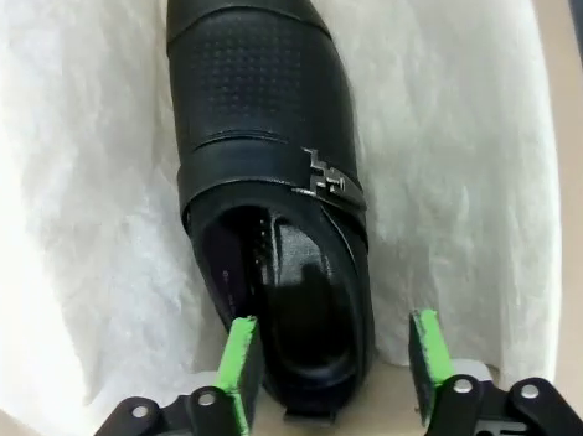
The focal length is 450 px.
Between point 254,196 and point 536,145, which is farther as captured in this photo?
point 254,196

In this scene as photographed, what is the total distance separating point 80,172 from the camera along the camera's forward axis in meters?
0.181

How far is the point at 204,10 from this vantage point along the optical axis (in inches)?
6.77

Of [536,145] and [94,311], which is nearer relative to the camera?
[536,145]

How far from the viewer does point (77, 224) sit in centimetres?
17.8

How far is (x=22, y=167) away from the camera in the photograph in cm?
15.6

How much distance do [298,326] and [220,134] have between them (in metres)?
0.080

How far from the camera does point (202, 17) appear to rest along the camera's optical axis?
171 millimetres

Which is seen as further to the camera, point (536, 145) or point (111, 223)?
point (111, 223)

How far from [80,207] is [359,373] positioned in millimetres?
136

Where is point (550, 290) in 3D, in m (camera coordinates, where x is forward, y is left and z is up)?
(0.132, -0.085, -0.025)

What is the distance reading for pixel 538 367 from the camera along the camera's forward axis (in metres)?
0.138

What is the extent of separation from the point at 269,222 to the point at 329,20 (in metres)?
0.121

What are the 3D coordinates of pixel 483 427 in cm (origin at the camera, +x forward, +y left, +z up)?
(8.9, -4.3, -4.8)

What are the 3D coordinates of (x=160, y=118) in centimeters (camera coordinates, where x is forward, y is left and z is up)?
(23.0, 7.0, 5.3)

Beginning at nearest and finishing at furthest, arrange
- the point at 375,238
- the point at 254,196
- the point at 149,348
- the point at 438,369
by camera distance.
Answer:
the point at 438,369
the point at 254,196
the point at 149,348
the point at 375,238

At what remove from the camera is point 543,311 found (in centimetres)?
13.3

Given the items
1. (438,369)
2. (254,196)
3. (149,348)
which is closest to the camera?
(438,369)

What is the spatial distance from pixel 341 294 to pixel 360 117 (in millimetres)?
103

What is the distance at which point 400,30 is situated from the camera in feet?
0.673

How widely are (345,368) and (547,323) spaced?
0.081 metres

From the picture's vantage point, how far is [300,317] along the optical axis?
17.5 cm

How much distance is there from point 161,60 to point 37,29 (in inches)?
3.14
